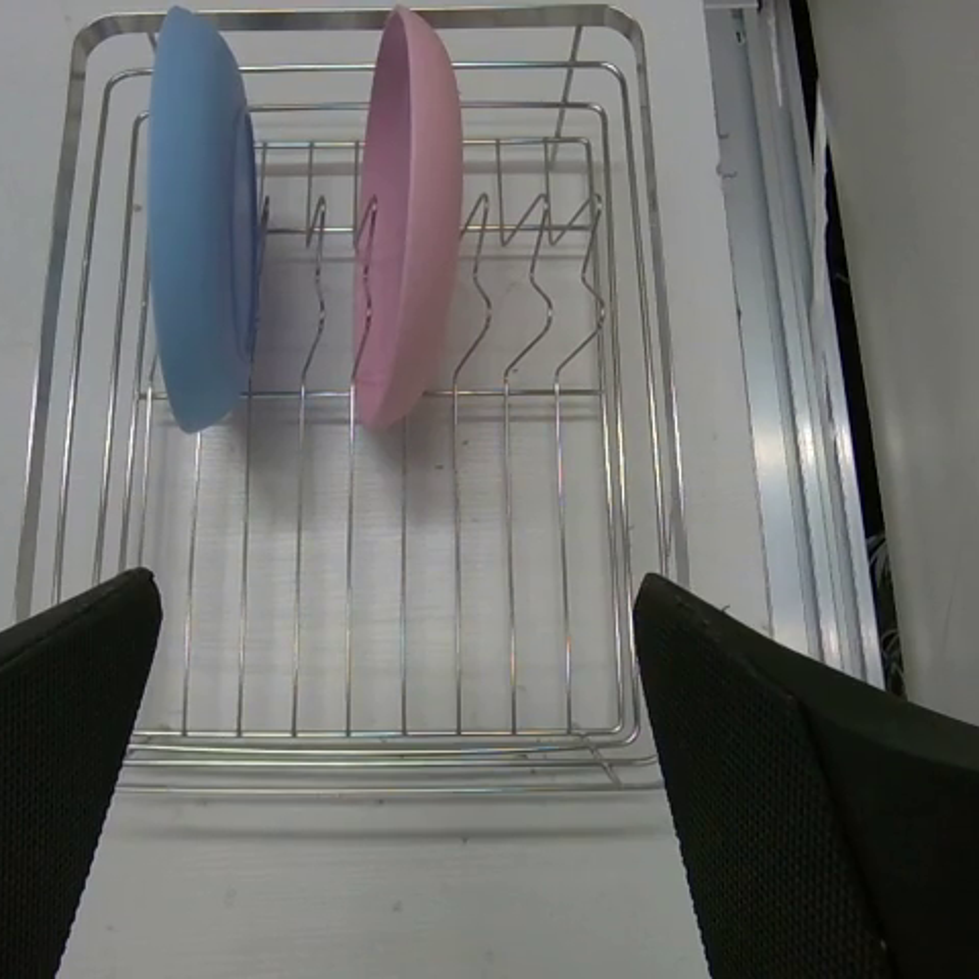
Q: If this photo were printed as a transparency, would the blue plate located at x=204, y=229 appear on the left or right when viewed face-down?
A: right
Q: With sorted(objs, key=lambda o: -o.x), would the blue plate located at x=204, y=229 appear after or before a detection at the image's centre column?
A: after
